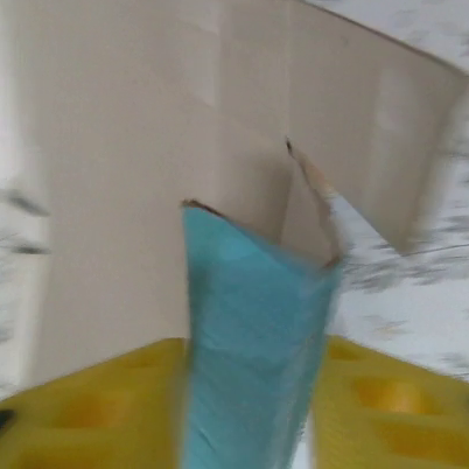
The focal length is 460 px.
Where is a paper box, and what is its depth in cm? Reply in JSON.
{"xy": [165, 86], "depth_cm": 24.8}
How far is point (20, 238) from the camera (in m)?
0.302
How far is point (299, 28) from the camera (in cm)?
22.2
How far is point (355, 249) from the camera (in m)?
0.243
